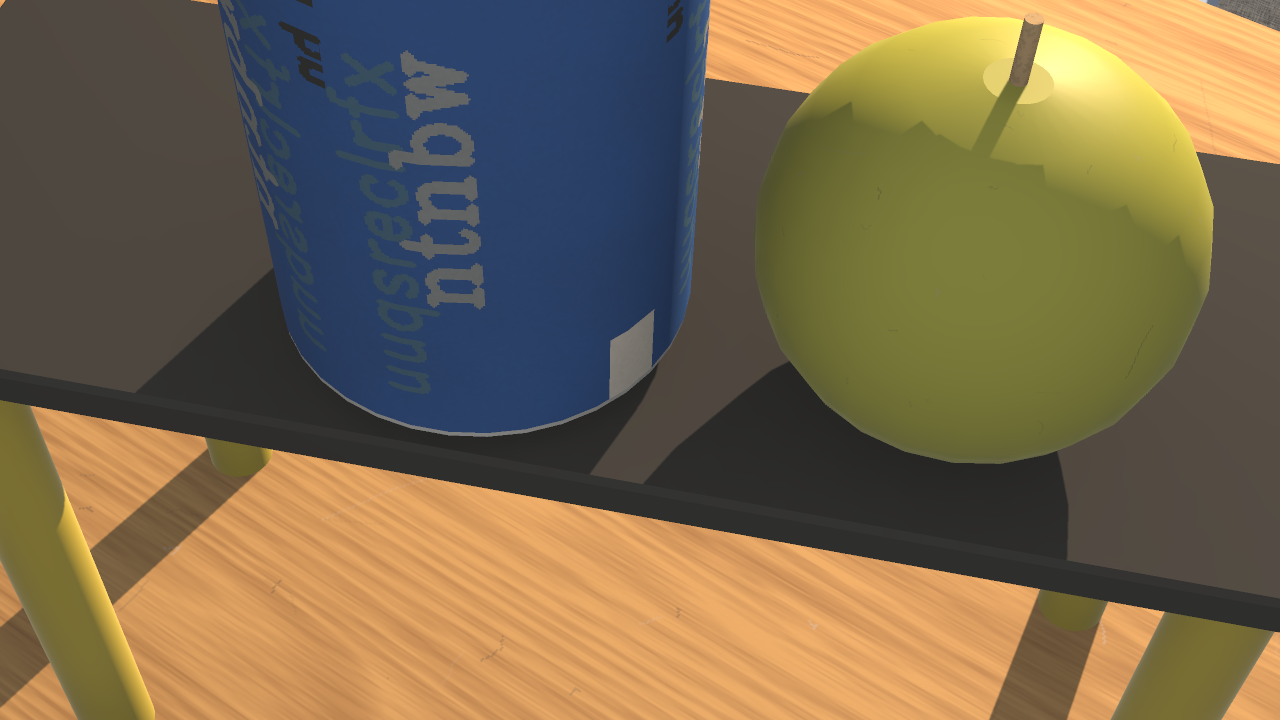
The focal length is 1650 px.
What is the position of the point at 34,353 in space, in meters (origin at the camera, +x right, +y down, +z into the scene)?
(-0.096, -0.001, 0.260)

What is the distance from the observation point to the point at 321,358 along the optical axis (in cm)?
24.7

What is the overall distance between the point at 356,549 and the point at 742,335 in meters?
0.17

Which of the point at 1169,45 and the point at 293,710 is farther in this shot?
the point at 1169,45

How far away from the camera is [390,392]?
0.793 feet

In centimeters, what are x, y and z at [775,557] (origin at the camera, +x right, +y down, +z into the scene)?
(3.3, 4.8, 40.1)

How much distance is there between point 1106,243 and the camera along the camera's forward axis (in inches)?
8.22

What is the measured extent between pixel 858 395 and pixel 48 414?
0.886 feet

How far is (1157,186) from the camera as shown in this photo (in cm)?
21.3

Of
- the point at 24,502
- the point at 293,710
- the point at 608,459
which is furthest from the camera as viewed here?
the point at 293,710

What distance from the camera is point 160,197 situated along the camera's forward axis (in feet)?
0.93

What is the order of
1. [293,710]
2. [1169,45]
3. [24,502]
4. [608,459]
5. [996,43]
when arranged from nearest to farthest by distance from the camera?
1. [996,43]
2. [608,459]
3. [24,502]
4. [293,710]
5. [1169,45]

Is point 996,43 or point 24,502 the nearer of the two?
point 996,43

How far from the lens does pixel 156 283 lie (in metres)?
0.27

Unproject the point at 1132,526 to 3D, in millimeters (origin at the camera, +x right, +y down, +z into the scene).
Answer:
(73, 25, 243)

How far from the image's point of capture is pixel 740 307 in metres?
0.27

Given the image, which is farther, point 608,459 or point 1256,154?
point 1256,154

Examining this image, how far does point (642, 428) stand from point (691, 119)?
0.169ft

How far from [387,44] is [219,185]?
10.5cm

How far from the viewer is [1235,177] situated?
0.961 ft

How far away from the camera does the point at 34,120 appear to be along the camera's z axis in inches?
11.62

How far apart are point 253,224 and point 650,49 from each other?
0.10 m

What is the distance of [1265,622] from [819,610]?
16.1cm
